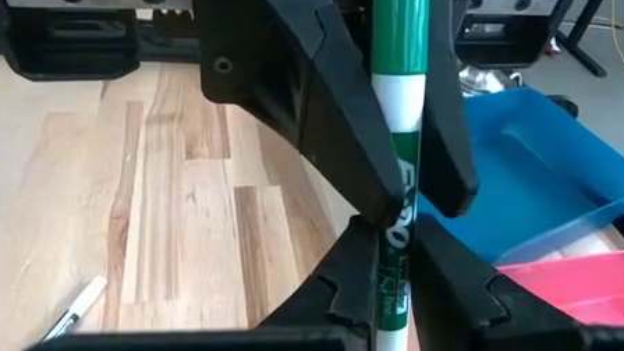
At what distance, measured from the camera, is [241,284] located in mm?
365

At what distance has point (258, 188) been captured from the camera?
441mm

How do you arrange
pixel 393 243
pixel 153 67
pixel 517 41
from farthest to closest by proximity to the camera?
1. pixel 153 67
2. pixel 517 41
3. pixel 393 243

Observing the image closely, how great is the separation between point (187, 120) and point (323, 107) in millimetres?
429

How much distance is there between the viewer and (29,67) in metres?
0.141

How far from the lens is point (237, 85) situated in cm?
13.1

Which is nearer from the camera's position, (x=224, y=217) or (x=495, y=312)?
(x=495, y=312)

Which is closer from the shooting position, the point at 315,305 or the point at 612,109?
the point at 315,305

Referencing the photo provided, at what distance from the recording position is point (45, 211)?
390mm

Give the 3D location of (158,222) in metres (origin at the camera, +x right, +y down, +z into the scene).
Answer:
(-0.129, 0.039, 0.397)

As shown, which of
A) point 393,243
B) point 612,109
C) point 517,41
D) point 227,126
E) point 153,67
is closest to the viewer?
point 393,243

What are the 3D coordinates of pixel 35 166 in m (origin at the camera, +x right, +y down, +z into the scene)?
(-0.244, -0.009, 0.423)

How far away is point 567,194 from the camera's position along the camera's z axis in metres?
0.499

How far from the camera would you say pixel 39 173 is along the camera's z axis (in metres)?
0.418

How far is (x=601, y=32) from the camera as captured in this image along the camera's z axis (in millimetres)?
3200

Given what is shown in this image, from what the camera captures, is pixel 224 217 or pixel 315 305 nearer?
pixel 315 305

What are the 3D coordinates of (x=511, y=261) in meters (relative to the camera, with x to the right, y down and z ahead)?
(0.164, 0.070, 0.360)

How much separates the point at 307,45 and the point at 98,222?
346mm

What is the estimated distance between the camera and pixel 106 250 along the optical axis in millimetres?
371

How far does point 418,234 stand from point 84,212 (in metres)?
0.368

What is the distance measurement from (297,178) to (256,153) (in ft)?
0.175

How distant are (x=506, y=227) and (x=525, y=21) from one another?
0.329 metres

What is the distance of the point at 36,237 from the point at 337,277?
0.369m
